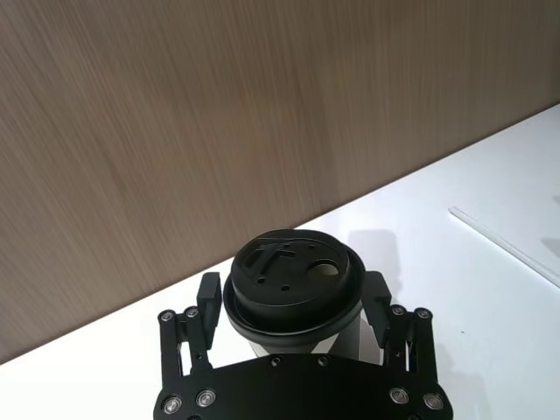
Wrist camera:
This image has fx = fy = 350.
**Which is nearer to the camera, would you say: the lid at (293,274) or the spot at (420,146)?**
The lid at (293,274)

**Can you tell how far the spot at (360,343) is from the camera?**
27.1 cm

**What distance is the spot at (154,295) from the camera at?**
38.3 cm

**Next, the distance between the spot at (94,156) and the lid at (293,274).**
22.4 cm

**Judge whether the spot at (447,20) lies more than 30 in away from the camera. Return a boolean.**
False

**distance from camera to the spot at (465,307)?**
28.1 cm

